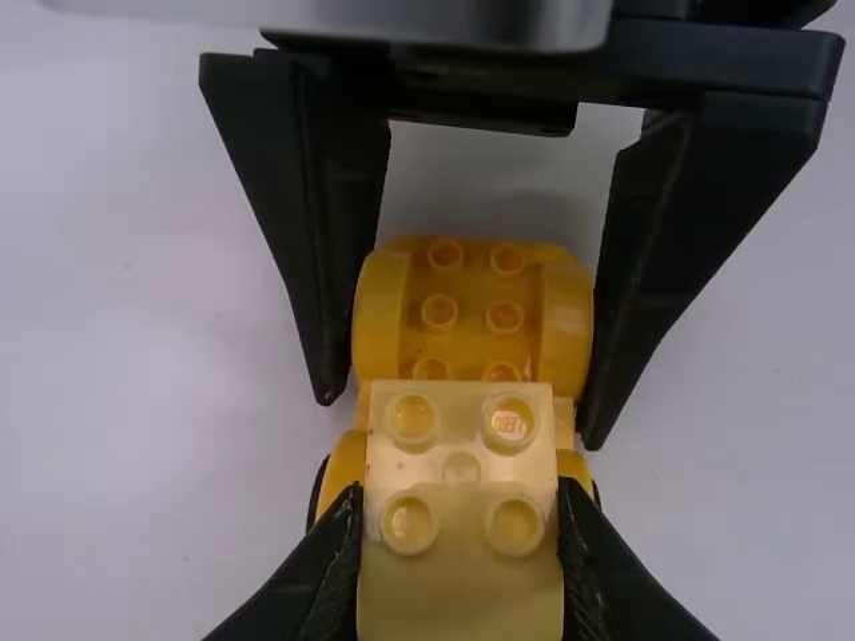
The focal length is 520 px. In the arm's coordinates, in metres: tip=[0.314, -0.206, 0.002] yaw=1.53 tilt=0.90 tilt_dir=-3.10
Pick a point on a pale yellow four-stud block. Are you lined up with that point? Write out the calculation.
Pale yellow four-stud block: pixel (461, 513)
Going straight down, the gripper lands at: (441, 514)
Gap right in the image ≈ 0.005 m
Gap up in the image ≈ -0.001 m
Image right, in the arm's axes = (cos(yaw), sin(yaw)) = (cos(1.53), sin(1.53)) = (0.041, 0.999)
Image up, in the arm's axes = (-sin(yaw), cos(yaw)) = (-0.999, 0.041)
Move = gap right × image right + gap up × image up = 0.005 × (0.041, 0.999) + (-0.001) × (-0.999, 0.041) = (0.001, 0.005) m
Goal = tip + move = (0.314, -0.206) + (0.001, 0.005) = (0.315, -0.201) m
Length of the move = √(0.001² + 0.005²) = 0.005 m
Lined up (within 0.02 m)? 0.005 < 0.02, so yes
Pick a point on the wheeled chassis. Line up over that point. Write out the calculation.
Wheeled chassis: pixel (466, 313)
Going straight down, the gripper lands at: (441, 514)
Gap right in the image ≈ 0.006 m
Gap up in the image ≈ 0.045 m
Image right, in the arm's axes = (cos(yaw), sin(yaw)) = (cos(1.53), sin(1.53)) = (0.041, 0.999)
Image up, in the arm's axes = (-sin(yaw), cos(yaw)) = (-0.999, 0.041)
Move = gap right × image right + gap up × image up = 0.006 × (0.041, 0.999) + 0.045 × (-0.999, 0.041) = (-0.045, 0.008) m
Goal = tip + move = (0.314, -0.206) + (-0.045, 0.008) = (0.269, -0.198) m
Length of the move = √((-0.045)² + 0.008²) = 0.046 m
Lined up before moving (within 0.02 m)? 0.046 ≥ 0.02, so no
